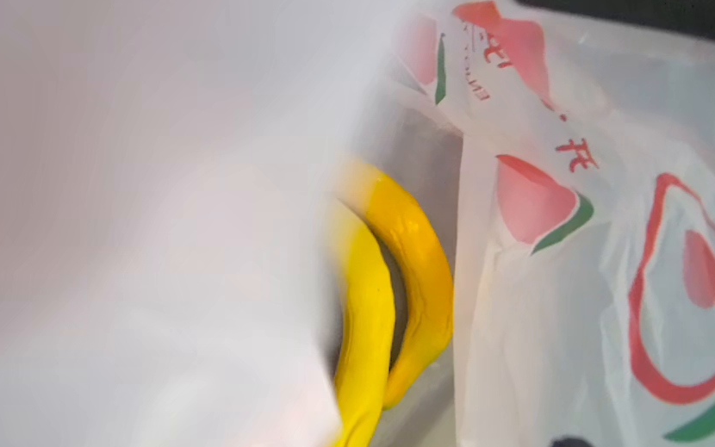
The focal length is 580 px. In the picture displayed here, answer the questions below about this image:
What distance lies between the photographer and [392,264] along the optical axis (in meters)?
0.344

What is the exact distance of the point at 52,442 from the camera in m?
0.230

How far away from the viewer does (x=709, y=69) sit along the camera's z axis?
13.2 cm

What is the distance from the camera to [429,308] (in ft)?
1.103
